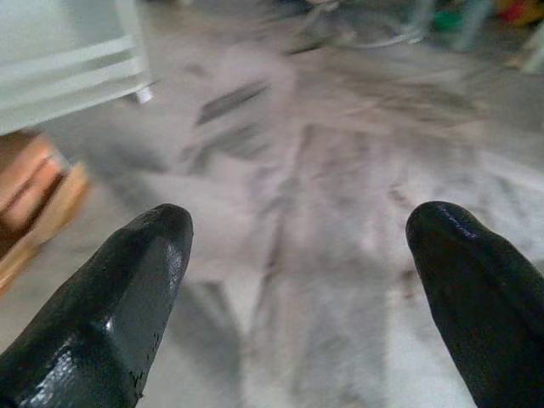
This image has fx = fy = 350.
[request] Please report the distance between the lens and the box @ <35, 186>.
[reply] Around 841 mm
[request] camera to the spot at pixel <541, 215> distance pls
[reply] Around 1078 mm
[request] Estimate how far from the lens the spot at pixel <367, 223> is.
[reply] Around 993 mm
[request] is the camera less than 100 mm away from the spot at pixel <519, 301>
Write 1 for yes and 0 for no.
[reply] 1
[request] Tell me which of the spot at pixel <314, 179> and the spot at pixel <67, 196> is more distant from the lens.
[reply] The spot at pixel <314, 179>
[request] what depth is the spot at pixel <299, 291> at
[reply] Around 858 mm
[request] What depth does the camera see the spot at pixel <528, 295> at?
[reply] Around 61 mm
